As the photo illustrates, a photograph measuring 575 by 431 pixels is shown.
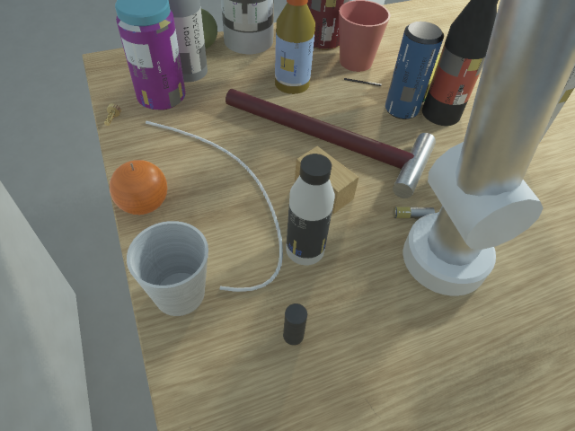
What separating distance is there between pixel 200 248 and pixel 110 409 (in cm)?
84.0

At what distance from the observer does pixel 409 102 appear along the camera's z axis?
2.222 ft

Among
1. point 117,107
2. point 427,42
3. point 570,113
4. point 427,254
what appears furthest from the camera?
point 570,113

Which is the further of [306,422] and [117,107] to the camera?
[117,107]

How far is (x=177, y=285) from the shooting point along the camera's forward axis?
422mm

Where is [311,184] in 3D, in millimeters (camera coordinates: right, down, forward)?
(23, -30, 439)

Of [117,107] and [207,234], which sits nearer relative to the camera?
[207,234]

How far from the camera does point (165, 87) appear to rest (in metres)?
0.662

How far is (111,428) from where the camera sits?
107.9 cm

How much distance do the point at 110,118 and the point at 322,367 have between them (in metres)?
0.459

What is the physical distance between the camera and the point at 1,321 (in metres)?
0.734

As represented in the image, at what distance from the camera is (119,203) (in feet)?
1.761

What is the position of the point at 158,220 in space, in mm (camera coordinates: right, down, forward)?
(-159, 6, 568)

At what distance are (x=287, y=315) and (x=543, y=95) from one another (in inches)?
11.01

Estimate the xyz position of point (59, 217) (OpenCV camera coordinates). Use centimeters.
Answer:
(-71.8, 0.7, 144.9)

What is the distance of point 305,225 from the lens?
18.80 inches

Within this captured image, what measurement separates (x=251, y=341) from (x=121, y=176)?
0.787 feet

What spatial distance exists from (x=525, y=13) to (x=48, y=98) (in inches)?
74.77

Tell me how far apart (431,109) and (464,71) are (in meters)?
0.079

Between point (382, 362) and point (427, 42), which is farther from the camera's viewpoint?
point (427, 42)

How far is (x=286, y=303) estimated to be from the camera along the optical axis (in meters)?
0.506

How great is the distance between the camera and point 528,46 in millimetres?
291

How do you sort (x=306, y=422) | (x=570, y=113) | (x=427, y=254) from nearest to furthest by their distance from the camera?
1. (x=306, y=422)
2. (x=427, y=254)
3. (x=570, y=113)
